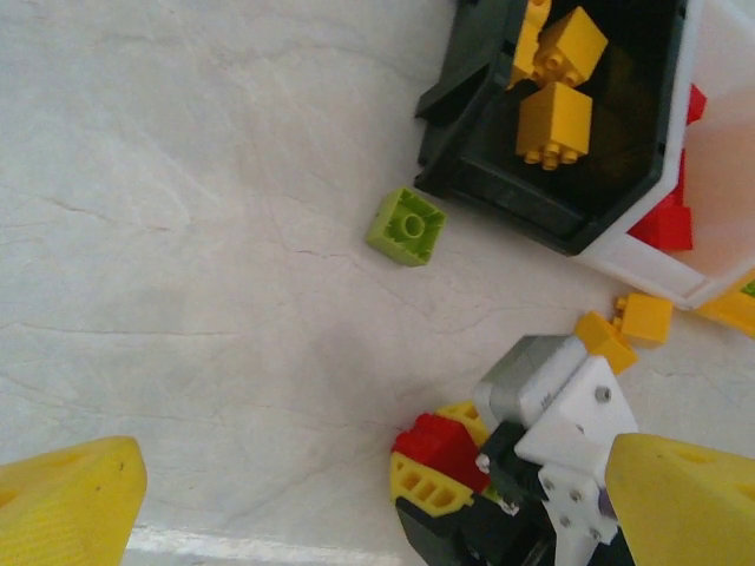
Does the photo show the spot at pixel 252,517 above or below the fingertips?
below
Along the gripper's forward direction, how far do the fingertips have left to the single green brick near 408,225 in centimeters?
17.7cm
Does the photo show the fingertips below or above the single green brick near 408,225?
below
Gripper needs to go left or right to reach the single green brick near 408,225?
right
